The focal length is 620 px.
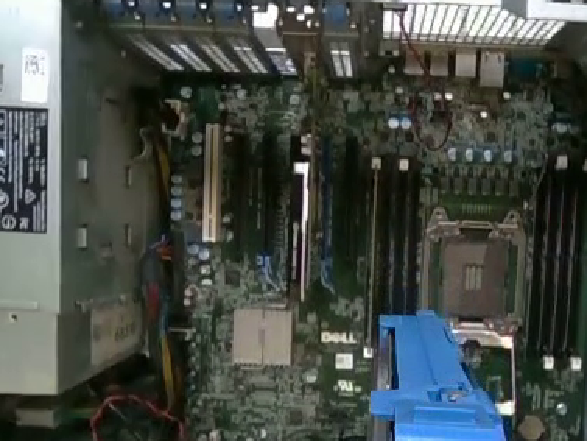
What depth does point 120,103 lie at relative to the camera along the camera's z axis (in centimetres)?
41.1

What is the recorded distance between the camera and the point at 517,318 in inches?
17.69

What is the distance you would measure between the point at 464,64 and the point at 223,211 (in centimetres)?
20.5

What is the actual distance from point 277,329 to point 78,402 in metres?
0.146

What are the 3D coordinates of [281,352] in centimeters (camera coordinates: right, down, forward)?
(-0.9, 10.1, 46.6)

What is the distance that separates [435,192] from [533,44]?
12.3cm

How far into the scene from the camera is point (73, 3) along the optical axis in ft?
1.124

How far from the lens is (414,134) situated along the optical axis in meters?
0.461

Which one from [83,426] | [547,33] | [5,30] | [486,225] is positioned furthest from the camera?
[486,225]

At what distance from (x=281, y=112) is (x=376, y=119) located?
2.81 inches

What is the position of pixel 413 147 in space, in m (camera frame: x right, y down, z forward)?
(0.090, -0.054, 0.460)

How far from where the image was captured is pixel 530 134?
45.1 cm

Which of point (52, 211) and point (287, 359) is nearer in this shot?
point (52, 211)

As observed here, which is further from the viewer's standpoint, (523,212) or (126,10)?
(523,212)

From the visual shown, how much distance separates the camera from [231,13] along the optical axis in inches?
13.75

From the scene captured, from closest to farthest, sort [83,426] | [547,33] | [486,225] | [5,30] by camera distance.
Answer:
[5,30]
[547,33]
[83,426]
[486,225]

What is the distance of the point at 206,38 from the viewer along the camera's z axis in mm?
387

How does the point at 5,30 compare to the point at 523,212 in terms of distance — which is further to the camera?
the point at 523,212

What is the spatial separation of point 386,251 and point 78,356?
22.2 cm

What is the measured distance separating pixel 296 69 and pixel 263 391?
240 mm

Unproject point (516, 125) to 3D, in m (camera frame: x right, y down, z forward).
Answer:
(0.167, -0.071, 0.453)

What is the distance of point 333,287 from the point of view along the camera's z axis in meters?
0.466

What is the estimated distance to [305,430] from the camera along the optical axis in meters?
0.469
